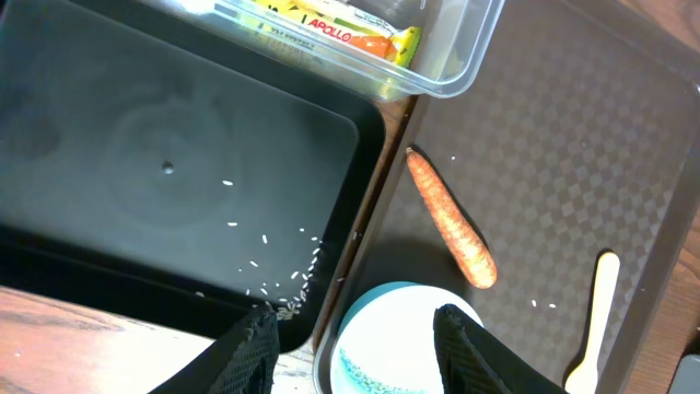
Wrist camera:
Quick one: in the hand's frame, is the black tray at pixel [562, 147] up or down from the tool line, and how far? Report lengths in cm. Shift 3 centimetres down.
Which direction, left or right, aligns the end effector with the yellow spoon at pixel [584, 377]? From what I can see, right.
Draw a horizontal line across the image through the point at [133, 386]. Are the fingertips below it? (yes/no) No.
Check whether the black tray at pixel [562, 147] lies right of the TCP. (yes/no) Yes
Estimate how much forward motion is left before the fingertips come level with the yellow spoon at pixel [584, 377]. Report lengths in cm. Approx. 16 centimetres.
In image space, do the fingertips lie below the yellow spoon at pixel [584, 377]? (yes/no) No.
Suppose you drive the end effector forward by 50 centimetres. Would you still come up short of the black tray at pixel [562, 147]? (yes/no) No
